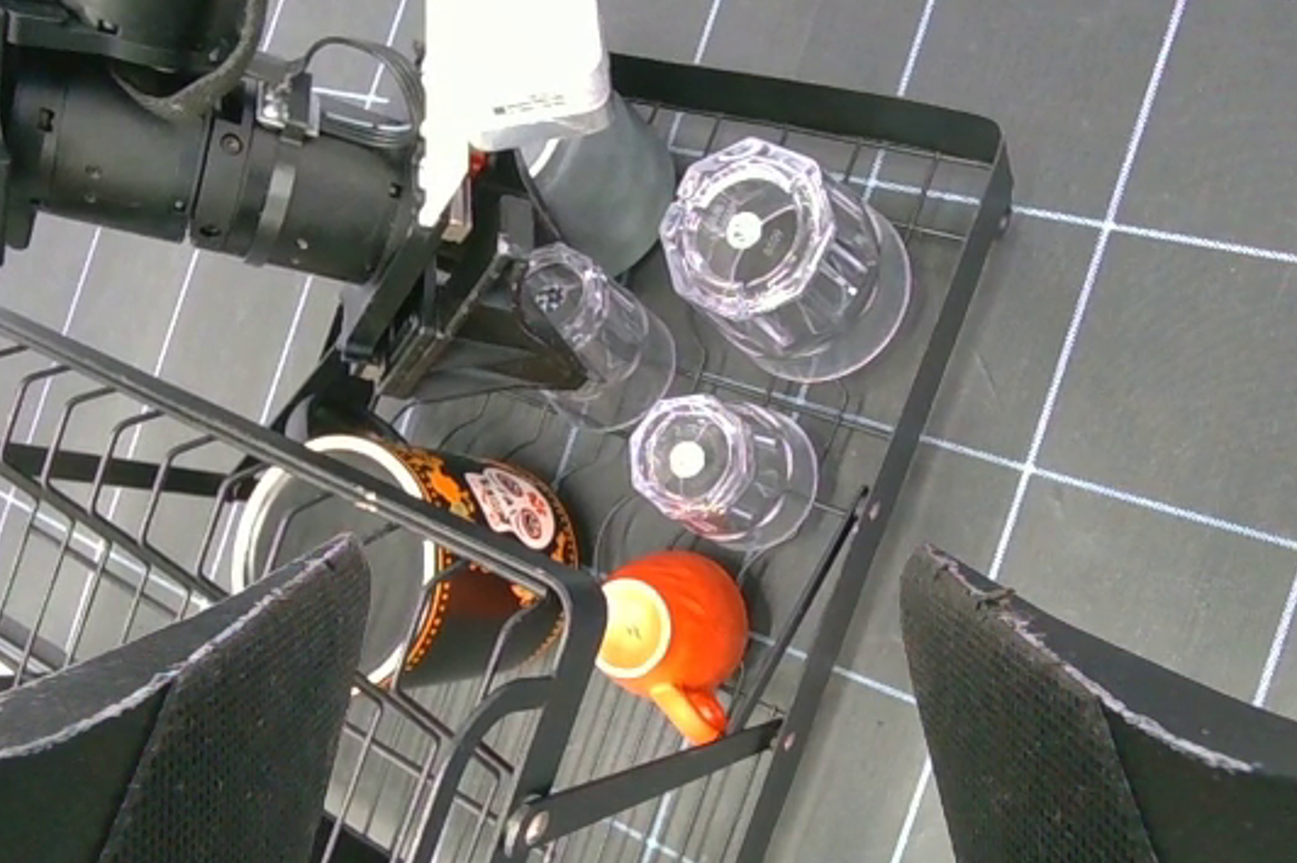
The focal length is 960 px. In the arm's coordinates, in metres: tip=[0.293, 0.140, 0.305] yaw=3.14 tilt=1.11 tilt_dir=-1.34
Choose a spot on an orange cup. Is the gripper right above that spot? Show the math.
Orange cup: at (676, 637)
Going straight down, the gripper lands at: (919, 599)
Error right in the picture ≈ -0.081 m
Error up in the picture ≈ -0.016 m
Picture right, in the arm's axes = (cos(yaw), sin(yaw)) = (cos(3.14), sin(3.14)) = (-1.000, 0.002)
Picture up, in the arm's axes = (-sin(yaw), cos(yaw)) = (-0.002, -1.000)
Move = error right * picture right + error up * picture up = -0.081 * (-1.000, 0.002) + (-0.016) * (-0.002, -1.000) = (0.081, 0.016) m
New position = tip + move = (0.293, 0.140) + (0.081, 0.016) = (0.374, 0.156) m
Length of the move = sqrt(0.081^2 + 0.016^2) = 0.083 m
Lined up (within 0.02 m)? 0.083 >= 0.02, so no
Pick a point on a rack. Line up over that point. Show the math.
Rack: at (552, 803)
Going straight down, the gripper lands at: (919, 599)
Error right in the picture ≈ -0.045 m
Error up in the picture ≈ -0.050 m
Picture right, in the arm's axes = (cos(yaw), sin(yaw)) = (cos(3.14), sin(3.14)) = (-1.000, 0.002)
Picture up, in the arm's axes = (-sin(yaw), cos(yaw)) = (-0.002, -1.000)
Move = error right * picture right + error up * picture up = -0.045 * (-1.000, 0.002) + (-0.050) * (-0.002, -1.000) = (0.045, 0.050) m
New position = tip + move = (0.293, 0.140) + (0.045, 0.050) = (0.338, 0.190) m
Length of the move = sqrt(0.045^2 + 0.050^2) = 0.067 m
Lined up to begin with (within 0.02 m)? 0.067 >= 0.02, so no
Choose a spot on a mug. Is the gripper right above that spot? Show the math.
Mug: at (432, 637)
Going straight down, the gripper lands at: (919, 599)
Error right in the picture ≈ -0.158 m
Error up in the picture ≈ -0.017 m
Picture right, in the arm's axes = (cos(yaw), sin(yaw)) = (cos(3.14), sin(3.14)) = (-1.000, 0.002)
Picture up, in the arm's axes = (-sin(yaw), cos(yaw)) = (-0.002, -1.000)
Move = error right * picture right + error up * picture up = -0.158 * (-1.000, 0.002) + (-0.017) * (-0.002, -1.000) = (0.158, 0.017) m
New position = tip + move = (0.293, 0.140) + (0.158, 0.017) = (0.451, 0.157) m
Length of the move = sqrt(0.158^2 + 0.017^2) = 0.159 m
Lined up (within 0.02 m)? 0.159 >= 0.02, so no
